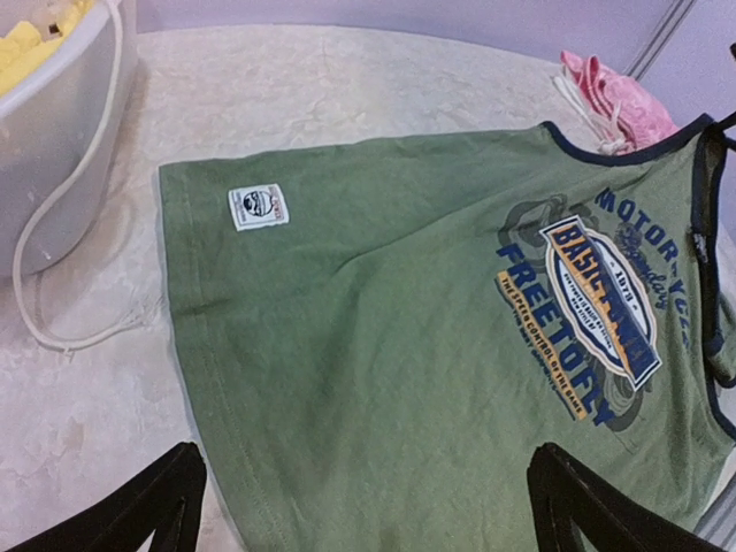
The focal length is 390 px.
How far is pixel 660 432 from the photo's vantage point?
0.267 meters

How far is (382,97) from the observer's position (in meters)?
0.400

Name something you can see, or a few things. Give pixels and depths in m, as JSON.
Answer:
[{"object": "round graphic", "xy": [598, 304], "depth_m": 0.319}, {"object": "small white label", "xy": [259, 207], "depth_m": 0.287}]

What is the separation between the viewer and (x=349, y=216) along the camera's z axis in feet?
0.992

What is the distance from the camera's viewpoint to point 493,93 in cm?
46.8

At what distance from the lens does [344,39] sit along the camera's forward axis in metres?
0.451

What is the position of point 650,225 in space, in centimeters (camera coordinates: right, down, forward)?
(33.0, -5.1, 36.8)

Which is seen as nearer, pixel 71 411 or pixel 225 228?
pixel 71 411

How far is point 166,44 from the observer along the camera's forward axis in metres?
0.378

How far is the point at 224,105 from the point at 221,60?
0.289 ft

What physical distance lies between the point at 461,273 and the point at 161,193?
24.4cm

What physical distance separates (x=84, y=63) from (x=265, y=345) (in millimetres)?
195

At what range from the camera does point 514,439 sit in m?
0.240

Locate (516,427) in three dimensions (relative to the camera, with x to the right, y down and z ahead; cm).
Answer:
(10.6, 11.0, 24.5)

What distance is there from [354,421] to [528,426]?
125 millimetres

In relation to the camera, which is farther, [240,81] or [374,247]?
[240,81]

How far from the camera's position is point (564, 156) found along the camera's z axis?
41.7 centimetres

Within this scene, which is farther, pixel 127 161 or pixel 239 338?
pixel 127 161
